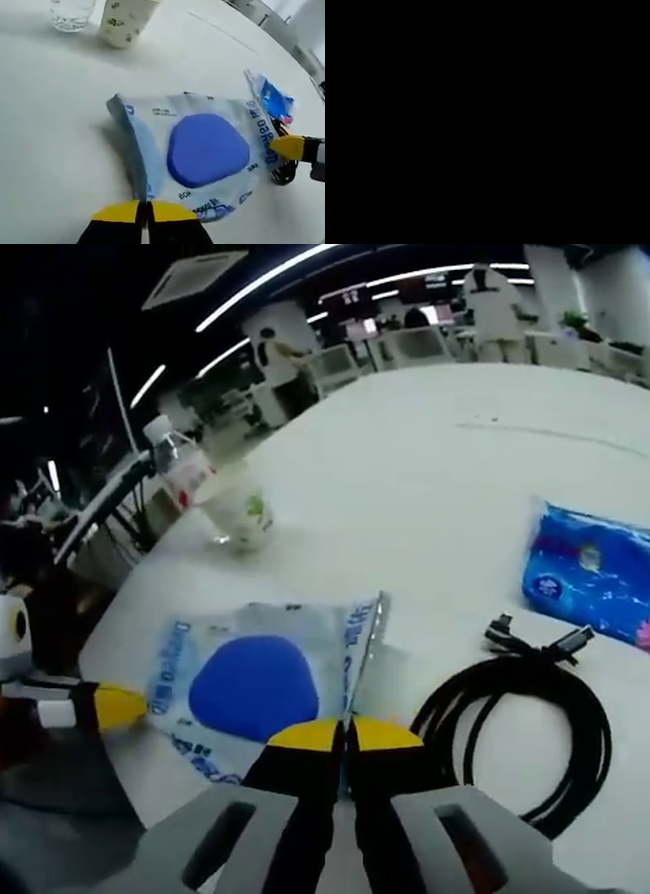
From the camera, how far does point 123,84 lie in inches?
7.94

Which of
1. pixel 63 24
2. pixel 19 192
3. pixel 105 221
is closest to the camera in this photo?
pixel 105 221

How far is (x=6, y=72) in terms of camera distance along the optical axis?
0.140m

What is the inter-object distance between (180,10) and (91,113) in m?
0.403

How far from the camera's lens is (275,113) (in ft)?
1.157

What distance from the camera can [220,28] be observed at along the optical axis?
0.496m

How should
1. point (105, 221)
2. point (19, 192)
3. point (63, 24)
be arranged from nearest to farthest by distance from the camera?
point (105, 221) < point (19, 192) < point (63, 24)

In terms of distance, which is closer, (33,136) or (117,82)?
(33,136)

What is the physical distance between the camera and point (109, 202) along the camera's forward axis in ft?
0.435

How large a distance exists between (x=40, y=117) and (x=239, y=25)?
2.602ft

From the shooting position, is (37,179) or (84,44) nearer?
(37,179)

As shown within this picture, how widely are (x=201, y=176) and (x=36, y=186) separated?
0.134m

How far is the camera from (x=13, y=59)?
0.492ft

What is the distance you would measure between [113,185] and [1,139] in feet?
0.327

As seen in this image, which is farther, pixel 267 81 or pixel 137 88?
pixel 267 81

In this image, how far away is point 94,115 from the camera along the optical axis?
0.165 meters

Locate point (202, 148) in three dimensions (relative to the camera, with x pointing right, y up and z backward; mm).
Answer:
(37, -25, -176)

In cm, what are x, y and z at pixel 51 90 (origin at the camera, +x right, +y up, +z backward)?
(-10.3, 3.0, -15.7)

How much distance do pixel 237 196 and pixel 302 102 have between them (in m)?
0.599

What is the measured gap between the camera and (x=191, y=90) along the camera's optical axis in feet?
0.829

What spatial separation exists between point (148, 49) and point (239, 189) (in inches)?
8.56

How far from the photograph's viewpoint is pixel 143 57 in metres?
0.244

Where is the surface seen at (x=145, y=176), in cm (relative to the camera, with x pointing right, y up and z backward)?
(-1.3, -4.2, -14.5)
